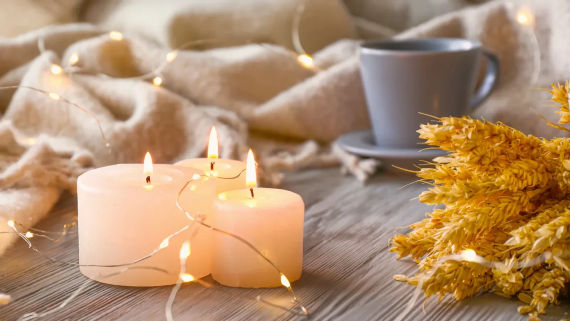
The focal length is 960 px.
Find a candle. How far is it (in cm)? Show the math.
Location: (259, 230)
Endpoints: (250, 150), (254, 287)
Apparent span = √((254 - 250)² + (287 - 150)²) = 137 px
Actual span ≈ 8.1 cm
Depth = focal length × actual span / apparent span = 960 × 8.1 / 137 = 56.8 cm
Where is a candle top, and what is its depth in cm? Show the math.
Location: (135, 176)
Endpoints: (77, 180), (203, 173)
Apparent span = √((203 - 77)² + (180 - 173)²) = 126 px
Actual span ≈ 7.6 cm
Depth = focal length × actual span / apparent span = 960 × 7.6 / 126 = 57.9 cm
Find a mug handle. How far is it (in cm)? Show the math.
Location: (487, 79)
Endpoints: (474, 109), (495, 54)
Apparent span = √((495 - 474)² + (109 - 54)²) = 59 px
Actual span ≈ 5.0 cm
Depth = focal length × actual span / apparent span = 960 × 5.0 / 59 = 81.4 cm
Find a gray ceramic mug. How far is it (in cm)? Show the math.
Location: (421, 84)
Endpoints: (367, 102), (497, 59)
Apparent span = √((497 - 367)² + (102 - 59)²) = 137 px
Actual span ≈ 10.9 cm
Depth = focal length × actual span / apparent span = 960 × 10.9 / 137 = 76.4 cm
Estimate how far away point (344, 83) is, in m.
0.85
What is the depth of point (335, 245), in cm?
63.0
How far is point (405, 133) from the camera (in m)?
0.77
